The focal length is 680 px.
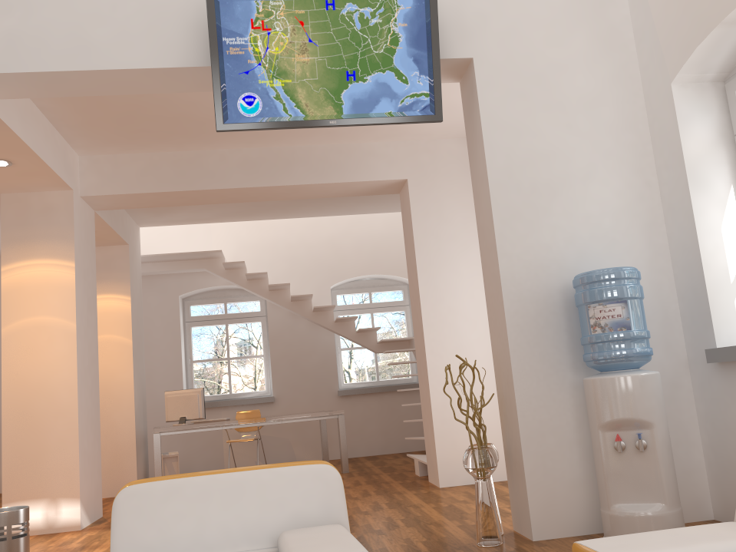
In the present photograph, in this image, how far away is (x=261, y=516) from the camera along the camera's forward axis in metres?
2.66

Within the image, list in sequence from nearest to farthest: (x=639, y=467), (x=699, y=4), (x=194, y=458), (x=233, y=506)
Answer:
(x=233, y=506) → (x=639, y=467) → (x=699, y=4) → (x=194, y=458)

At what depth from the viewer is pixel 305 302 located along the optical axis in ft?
32.0

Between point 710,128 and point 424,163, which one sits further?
point 424,163

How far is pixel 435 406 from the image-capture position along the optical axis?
6.43 meters

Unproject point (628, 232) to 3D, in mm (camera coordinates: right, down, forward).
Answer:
(1644, -276, 4323)

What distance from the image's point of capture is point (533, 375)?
409 cm

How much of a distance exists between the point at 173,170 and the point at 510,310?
3851 mm

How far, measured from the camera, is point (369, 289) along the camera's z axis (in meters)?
10.9

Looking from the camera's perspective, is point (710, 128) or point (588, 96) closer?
point (710, 128)

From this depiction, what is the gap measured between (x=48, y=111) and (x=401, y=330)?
323 inches

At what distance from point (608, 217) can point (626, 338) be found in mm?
936

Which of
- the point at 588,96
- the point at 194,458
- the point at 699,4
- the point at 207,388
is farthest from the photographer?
the point at 207,388

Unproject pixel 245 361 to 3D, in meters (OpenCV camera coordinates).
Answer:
(-2.21, 1.55, 12.23)

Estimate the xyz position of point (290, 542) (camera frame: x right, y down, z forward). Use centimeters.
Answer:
(-27, 94, 239)

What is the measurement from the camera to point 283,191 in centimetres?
684

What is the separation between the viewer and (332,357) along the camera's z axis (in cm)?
1033

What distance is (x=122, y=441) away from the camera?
7.96 m

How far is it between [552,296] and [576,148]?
3.24 feet

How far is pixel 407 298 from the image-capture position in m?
11.0

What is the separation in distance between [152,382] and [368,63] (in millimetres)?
7213

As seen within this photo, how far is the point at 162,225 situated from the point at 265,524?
710 centimetres

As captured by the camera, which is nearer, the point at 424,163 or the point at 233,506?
the point at 233,506
